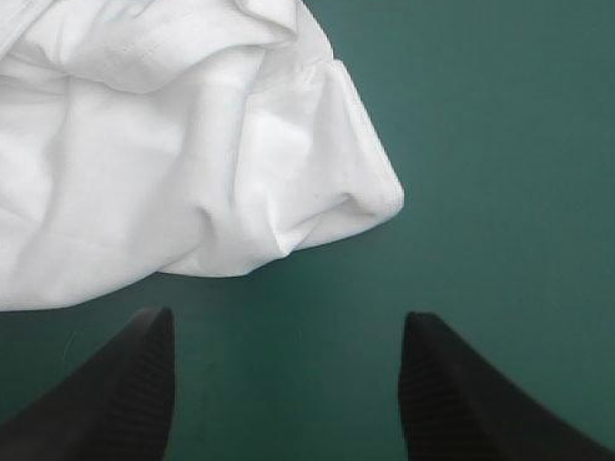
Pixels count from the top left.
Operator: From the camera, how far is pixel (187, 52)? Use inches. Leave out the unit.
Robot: 10.6
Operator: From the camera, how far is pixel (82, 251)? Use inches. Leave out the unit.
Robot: 12.0
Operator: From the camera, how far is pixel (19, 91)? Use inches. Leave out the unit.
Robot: 11.9
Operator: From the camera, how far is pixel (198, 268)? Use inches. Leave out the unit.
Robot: 11.9
